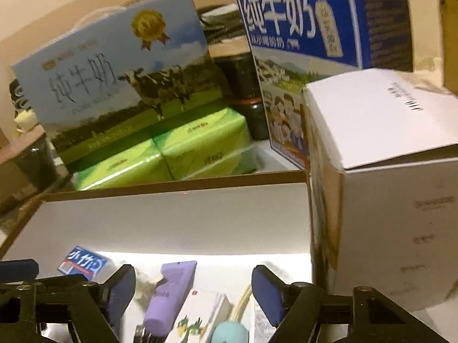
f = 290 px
Operator: I'd like to know the width of the purple tube at (167, 301). [millimetres]
Robot: 32
